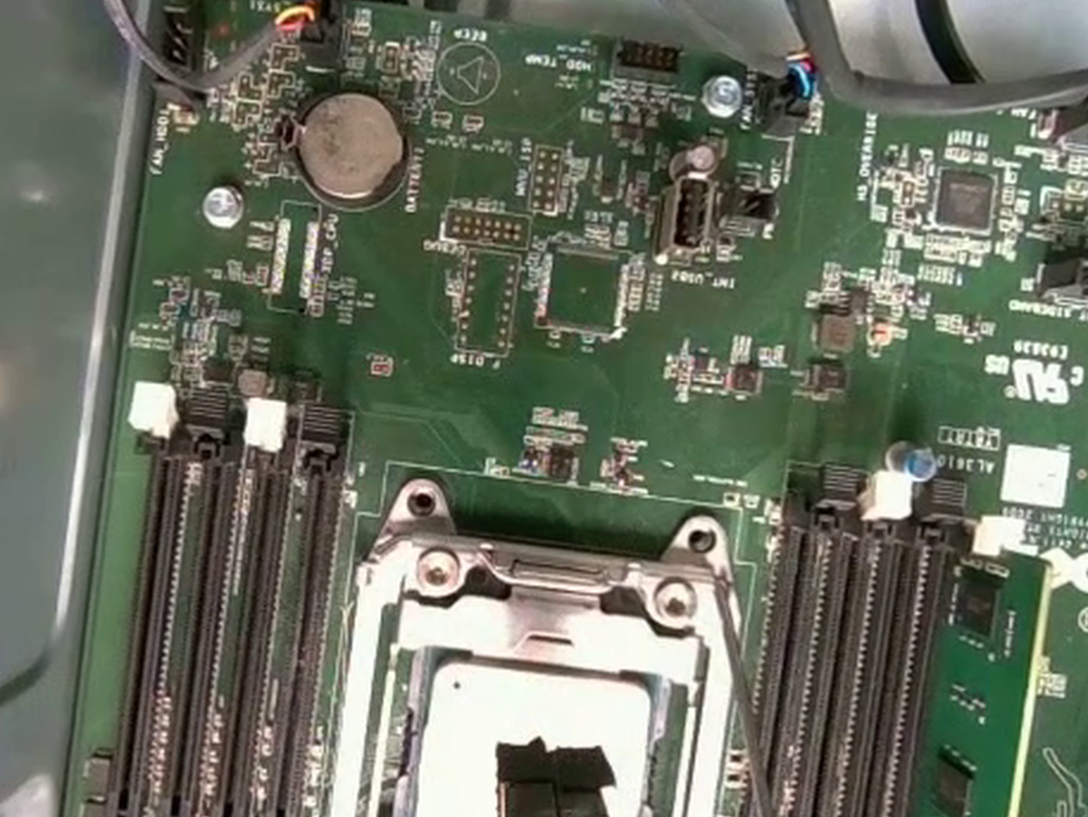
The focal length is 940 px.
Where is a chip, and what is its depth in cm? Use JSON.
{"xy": [963, 206], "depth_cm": 18.8}
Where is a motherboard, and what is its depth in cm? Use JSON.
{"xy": [534, 337], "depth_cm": 18.7}
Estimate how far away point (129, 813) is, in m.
0.183
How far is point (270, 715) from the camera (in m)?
0.185
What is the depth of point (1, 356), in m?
0.145
